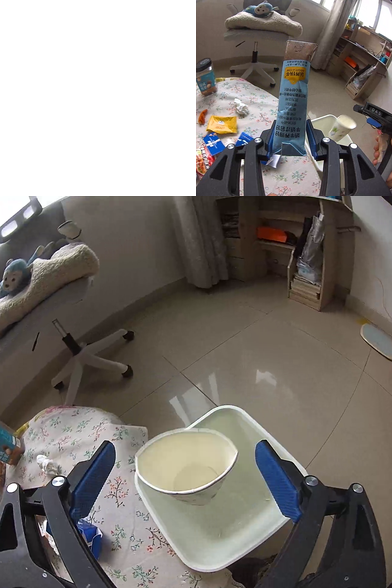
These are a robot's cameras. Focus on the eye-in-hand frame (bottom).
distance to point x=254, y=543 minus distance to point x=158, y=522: -42 millimetres
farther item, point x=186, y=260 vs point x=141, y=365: point x=186, y=260
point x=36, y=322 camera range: 400 millimetres
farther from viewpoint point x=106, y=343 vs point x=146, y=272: point x=146, y=272
